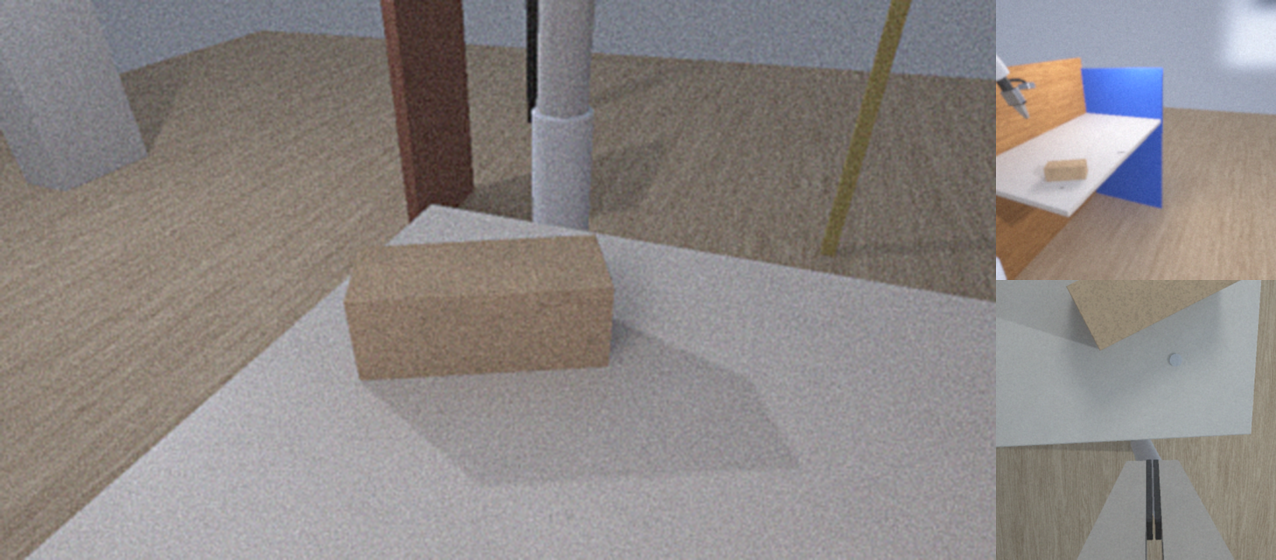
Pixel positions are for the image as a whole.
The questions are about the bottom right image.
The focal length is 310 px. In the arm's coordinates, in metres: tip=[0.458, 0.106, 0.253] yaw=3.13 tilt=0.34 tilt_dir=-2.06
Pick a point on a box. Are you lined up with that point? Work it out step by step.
Box: pixel (1154, 283)
Where the gripper would land: (1111, 374)
Error right in the image ≈ 0.049 m
Error up in the image ≈ 0.106 m
Image right, in the arm's axes = (cos(yaw), sin(yaw)) = (cos(3.13), sin(3.13)) = (-1.000, 0.012)
Image up, in the arm's axes = (-sin(yaw), cos(yaw)) = (-0.012, -1.000)
Move = error right * image right + error up * image up = 0.049 * (-1.000, 0.012) + 0.106 * (-0.012, -1.000) = (-0.050, -0.105) m
Target = tip + move = (0.458, 0.106) + (-0.050, -0.105) = (0.408, 0.001) m
Distance to move = sqrt((-0.050)^2 + (-0.105)^2) = 0.116 m
Lined up (within 0.02 m)? 0.116 >= 0.02, so no
